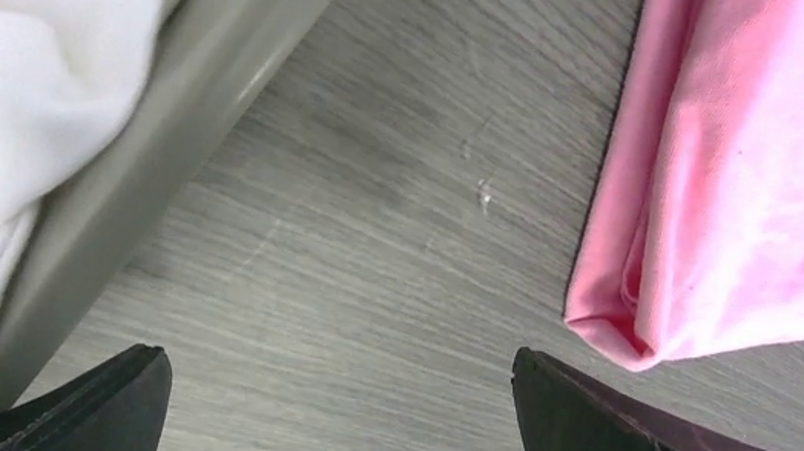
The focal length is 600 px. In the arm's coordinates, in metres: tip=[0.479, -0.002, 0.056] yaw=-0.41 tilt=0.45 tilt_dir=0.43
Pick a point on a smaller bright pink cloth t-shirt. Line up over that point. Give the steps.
Smaller bright pink cloth t-shirt: at (711, 253)
Where the gripper would land: (301, 277)
Offset right in the image ≈ 0.122 m
Offset up in the image ≈ 0.005 m
Image right, in the arm's axes = (cos(yaw), sin(yaw)) = (cos(-0.41), sin(-0.41)) = (0.917, -0.399)
Image up, in the arm's axes = (-sin(yaw), cos(yaw)) = (0.399, 0.917)
Move = offset right · image right + offset up · image up = 0.122 · (0.917, -0.399) + 0.005 · (0.399, 0.917) = (0.114, -0.044) m
Target = tip + move = (0.479, -0.002) + (0.114, -0.044) = (0.593, -0.046) m
Length of the move = √(0.114² + (-0.044)²) = 0.122 m
Lined up before the move (within 0.02 m)? 0.122 ≥ 0.02, so no
